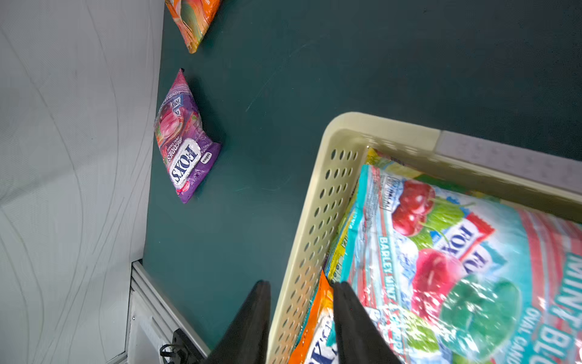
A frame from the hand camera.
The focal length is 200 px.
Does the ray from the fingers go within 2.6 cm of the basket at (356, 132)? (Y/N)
N
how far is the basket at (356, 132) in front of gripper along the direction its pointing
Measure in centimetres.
approximately 7.0 cm
